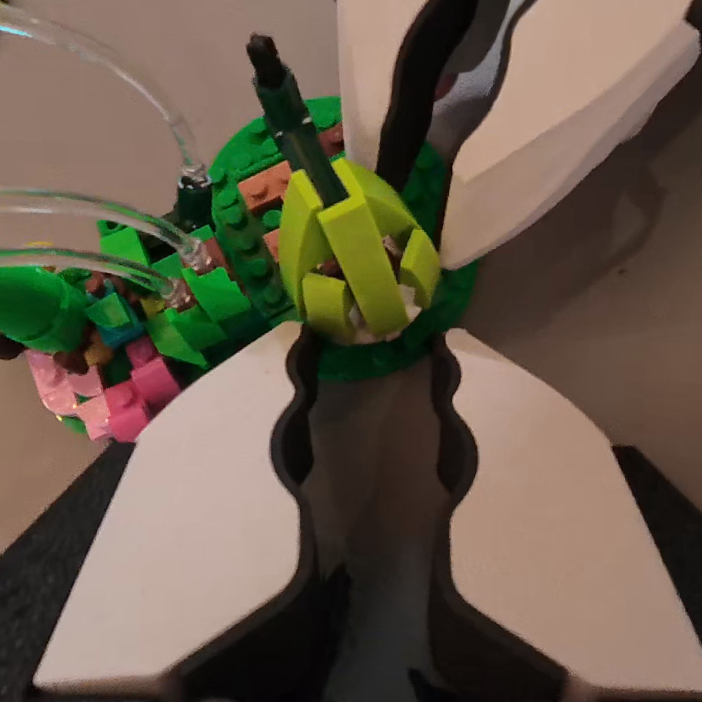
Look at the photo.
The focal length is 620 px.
Depth-wise, of the spot at x=388, y=404 and the spot at x=66, y=673, the nearer is the spot at x=66, y=673.
Depth-wise, of the spot at x=610, y=17 and the spot at x=23, y=281, the nearer is the spot at x=610, y=17.
Depth-wise, of the spot at x=174, y=514 and the spot at x=637, y=697, the nearer is the spot at x=637, y=697.
